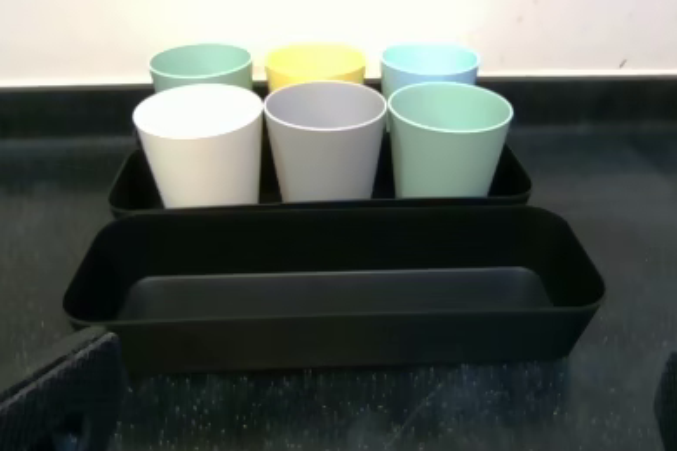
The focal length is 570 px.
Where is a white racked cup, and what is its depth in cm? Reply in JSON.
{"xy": [195, 121], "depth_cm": 35.7}
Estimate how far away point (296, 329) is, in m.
0.264
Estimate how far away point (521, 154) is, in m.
0.479
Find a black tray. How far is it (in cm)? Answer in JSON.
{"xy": [265, 288], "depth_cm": 33.3}
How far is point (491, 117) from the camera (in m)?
0.360
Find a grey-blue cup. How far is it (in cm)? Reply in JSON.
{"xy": [404, 60], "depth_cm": 43.6}
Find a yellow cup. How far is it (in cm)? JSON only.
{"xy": [300, 61], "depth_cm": 42.7}
